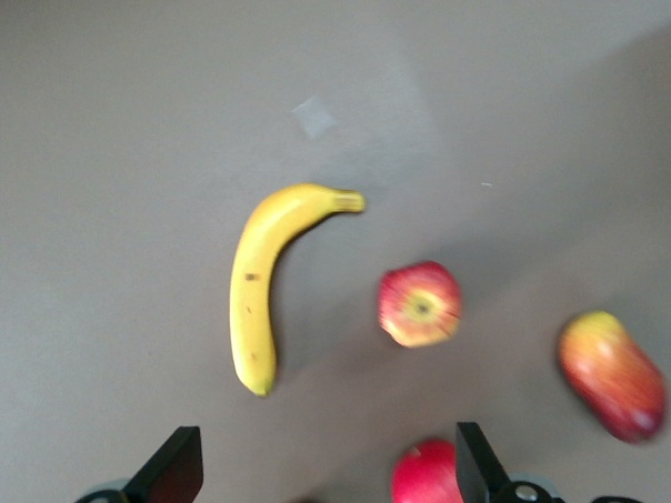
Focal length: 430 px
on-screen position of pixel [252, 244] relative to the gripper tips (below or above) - Above.
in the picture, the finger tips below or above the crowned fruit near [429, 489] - Above.
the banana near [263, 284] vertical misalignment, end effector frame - 4 cm up.
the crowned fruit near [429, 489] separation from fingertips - 21 cm.
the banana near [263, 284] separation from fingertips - 20 cm.
